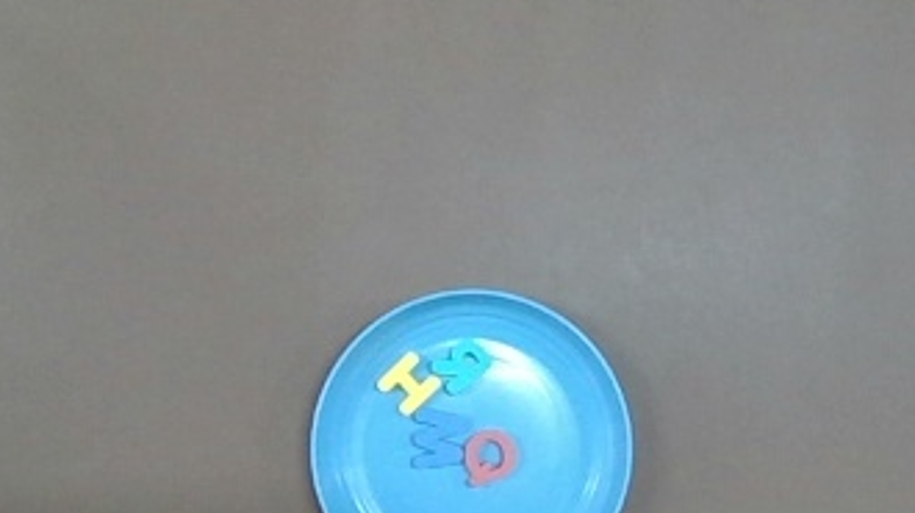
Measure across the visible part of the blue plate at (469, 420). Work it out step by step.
Actual span ≈ 19.6 cm
Edge pixels: (311, 450), (630, 450)
Span in the image = 630 - 311 = 319 px
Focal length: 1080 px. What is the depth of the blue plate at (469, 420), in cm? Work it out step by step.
Distance from the camera = focal length × actual span / span in the image = 1080 × 19.6 / 319 = 66.4 cm
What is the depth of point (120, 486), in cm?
68.2
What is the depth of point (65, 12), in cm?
67.8
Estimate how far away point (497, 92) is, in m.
0.679
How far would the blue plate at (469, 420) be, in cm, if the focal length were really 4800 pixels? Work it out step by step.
Distance from the camera = focal length × actual span / span in the image = 4800 × 19.6 / 319 = 294.9 cm
